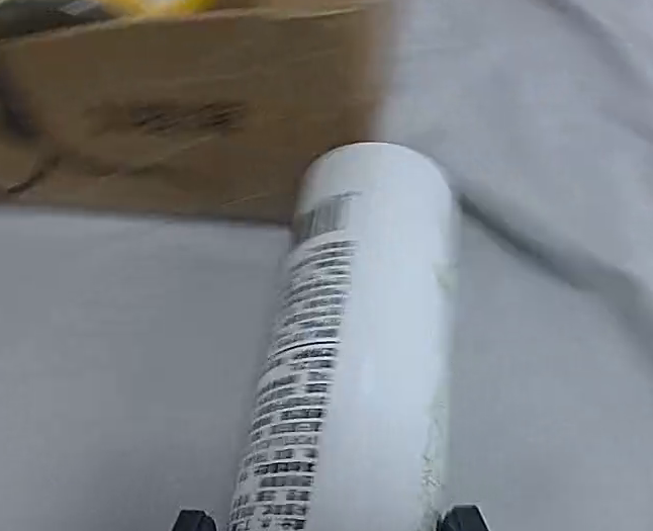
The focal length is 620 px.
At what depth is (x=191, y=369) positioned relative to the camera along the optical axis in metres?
0.168

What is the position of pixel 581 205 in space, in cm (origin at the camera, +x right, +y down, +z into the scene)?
(9.0, -2.3, 20.7)

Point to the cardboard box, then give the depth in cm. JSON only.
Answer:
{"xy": [166, 115], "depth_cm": 19.2}

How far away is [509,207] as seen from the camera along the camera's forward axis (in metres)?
0.207

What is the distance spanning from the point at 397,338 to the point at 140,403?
77mm

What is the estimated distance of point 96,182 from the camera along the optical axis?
213mm

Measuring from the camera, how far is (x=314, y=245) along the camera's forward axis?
147 millimetres

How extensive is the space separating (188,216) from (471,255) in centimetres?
9.5

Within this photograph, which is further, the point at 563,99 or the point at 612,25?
the point at 612,25

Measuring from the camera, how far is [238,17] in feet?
0.546

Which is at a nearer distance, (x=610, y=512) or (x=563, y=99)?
(x=610, y=512)

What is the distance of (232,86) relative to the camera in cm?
18.5

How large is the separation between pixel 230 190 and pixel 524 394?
117mm

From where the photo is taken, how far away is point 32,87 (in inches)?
7.28

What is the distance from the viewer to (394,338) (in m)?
0.127

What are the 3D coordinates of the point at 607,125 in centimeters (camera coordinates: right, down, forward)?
(11.7, -6.2, 24.0)

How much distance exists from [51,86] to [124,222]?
0.178ft

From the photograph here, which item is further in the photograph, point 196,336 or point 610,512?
point 196,336
